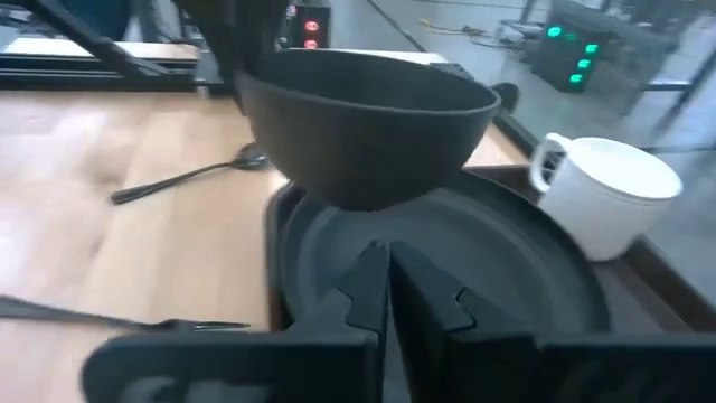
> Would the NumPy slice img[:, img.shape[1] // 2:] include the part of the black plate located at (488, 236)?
yes
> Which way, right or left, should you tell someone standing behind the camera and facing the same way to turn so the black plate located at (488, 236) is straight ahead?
right
